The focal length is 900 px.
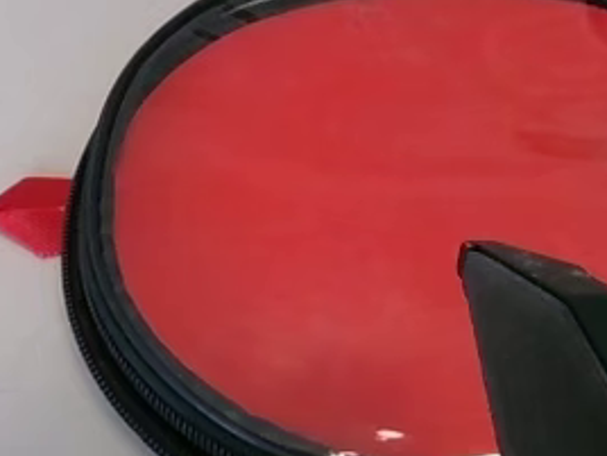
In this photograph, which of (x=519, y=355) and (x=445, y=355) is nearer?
(x=519, y=355)

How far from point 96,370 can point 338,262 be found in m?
0.072

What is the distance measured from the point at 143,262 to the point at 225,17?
3.72 inches

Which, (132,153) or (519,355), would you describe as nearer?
(519,355)

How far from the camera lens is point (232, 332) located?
0.235 metres

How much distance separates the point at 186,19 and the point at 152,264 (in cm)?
9.1

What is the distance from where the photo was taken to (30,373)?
23.9 cm

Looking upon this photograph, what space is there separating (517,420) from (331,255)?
0.458ft

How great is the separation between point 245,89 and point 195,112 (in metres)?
0.017

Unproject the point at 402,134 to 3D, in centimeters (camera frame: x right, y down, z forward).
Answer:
(2.8, -2.7, 27.4)

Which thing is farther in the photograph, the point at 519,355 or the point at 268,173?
the point at 268,173

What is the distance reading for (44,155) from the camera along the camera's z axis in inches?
11.20

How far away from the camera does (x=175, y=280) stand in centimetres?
24.2

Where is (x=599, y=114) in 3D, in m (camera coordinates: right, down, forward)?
(0.084, -0.033, 0.280)

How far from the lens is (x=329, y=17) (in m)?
0.297

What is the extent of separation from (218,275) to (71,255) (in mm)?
43

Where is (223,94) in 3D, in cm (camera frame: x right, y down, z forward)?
(-2.5, -4.1, 27.8)

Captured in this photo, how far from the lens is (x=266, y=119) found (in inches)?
10.78

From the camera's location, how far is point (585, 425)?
3.84 inches

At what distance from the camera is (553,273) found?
0.379 feet

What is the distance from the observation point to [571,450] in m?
0.099
